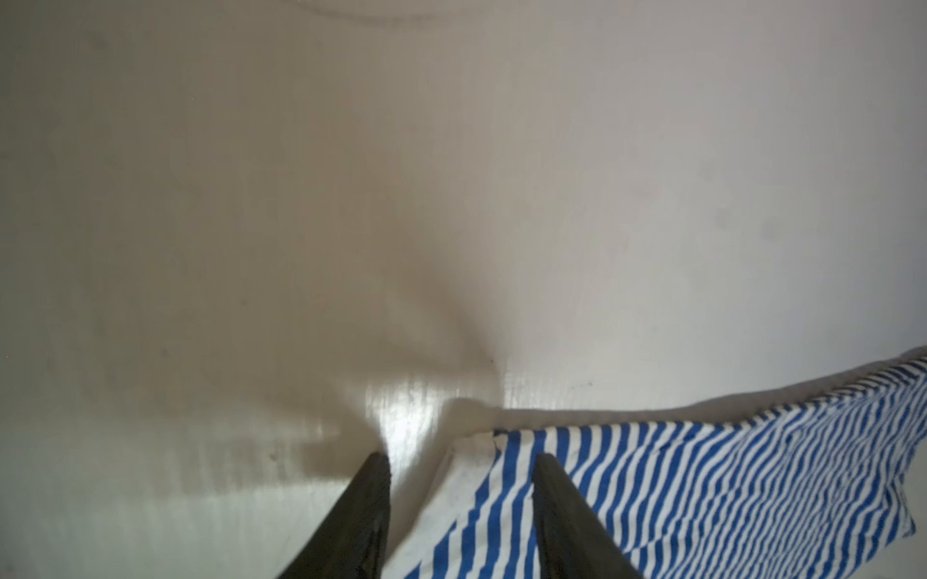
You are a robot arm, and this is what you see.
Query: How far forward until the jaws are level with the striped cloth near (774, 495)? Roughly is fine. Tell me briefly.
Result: Around 0.05m forward.
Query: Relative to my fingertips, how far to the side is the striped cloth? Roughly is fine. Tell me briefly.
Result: Should be 0.18m to the right.
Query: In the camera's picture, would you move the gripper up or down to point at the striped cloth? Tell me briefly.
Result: It's down.
